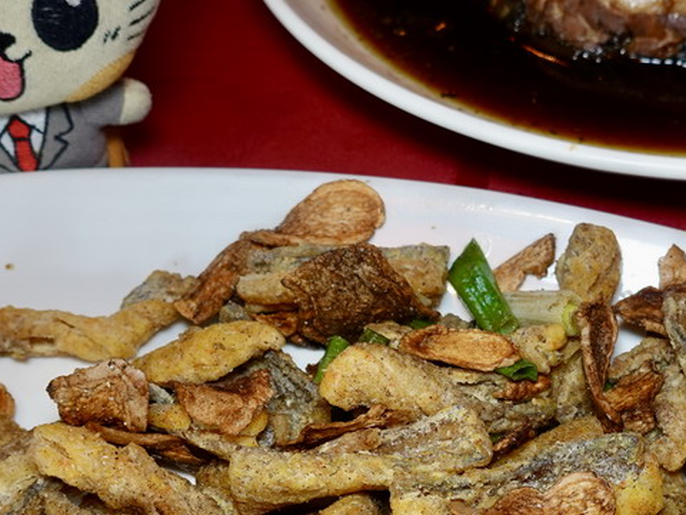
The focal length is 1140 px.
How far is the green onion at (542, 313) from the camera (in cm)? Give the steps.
Endpoints: (506, 298), (580, 302)
Actual size ≈ 2.0 cm
Size in pixels = √((580 − 506)² + (302 − 298)²) = 74 px
Depth = focal length × actual size / size in pixels = 1140 × 2.0 / 74 = 30.8 cm
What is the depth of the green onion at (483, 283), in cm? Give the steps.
Endpoints: (465, 246), (508, 333)
Actual size ≈ 2.7 cm
Size in pixels = √((508 − 465)² + (333 − 246)²) = 97 px
Depth = focal length × actual size / size in pixels = 1140 × 2.7 / 97 = 31.7 cm
